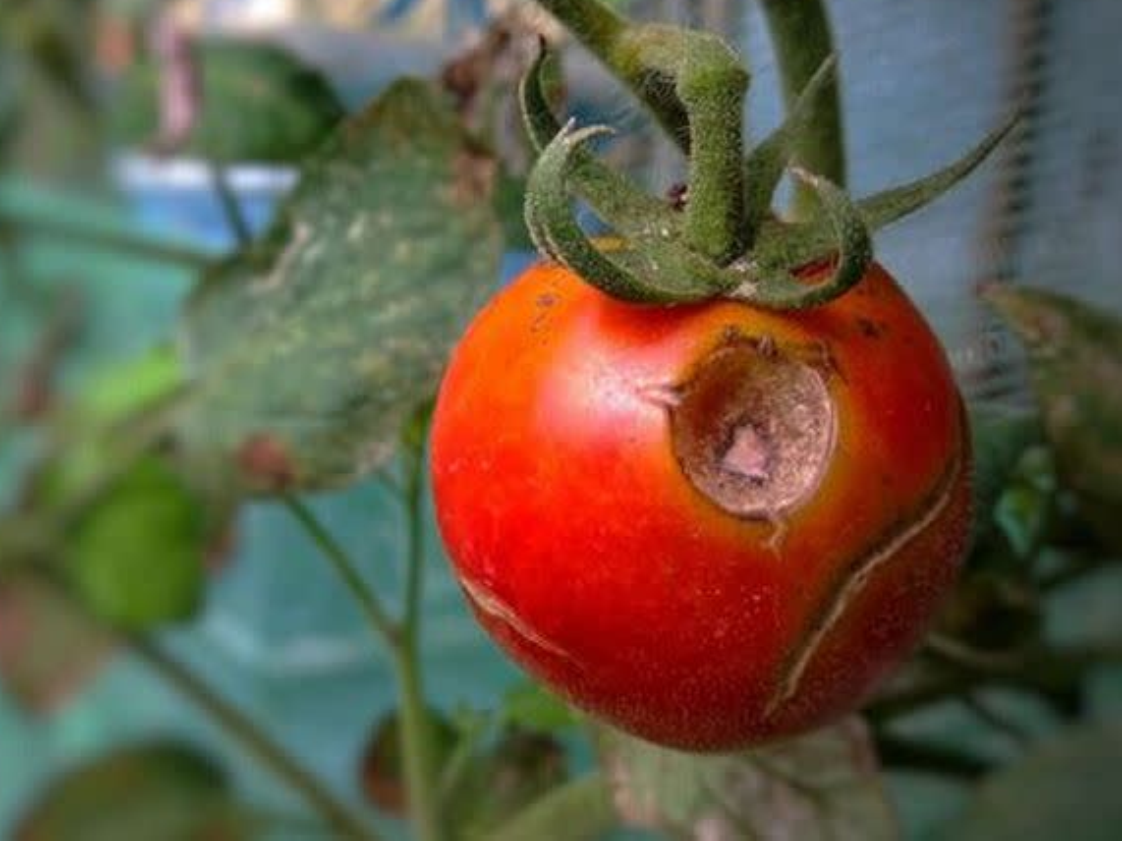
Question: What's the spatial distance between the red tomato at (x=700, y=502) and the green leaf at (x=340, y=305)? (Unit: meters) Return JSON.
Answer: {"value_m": 0.12}

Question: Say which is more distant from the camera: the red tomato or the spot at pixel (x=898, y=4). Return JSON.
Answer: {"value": "spot at pixel (x=898, y=4)"}

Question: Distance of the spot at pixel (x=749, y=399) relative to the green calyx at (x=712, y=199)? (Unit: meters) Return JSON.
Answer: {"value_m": 0.02}

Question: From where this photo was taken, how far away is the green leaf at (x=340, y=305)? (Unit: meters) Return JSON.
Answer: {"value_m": 0.39}

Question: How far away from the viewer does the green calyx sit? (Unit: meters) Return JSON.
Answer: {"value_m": 0.29}

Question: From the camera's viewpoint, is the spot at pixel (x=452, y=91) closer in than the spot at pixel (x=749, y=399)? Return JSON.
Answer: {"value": false}

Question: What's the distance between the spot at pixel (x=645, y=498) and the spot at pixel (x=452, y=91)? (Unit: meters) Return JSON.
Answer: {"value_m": 0.12}

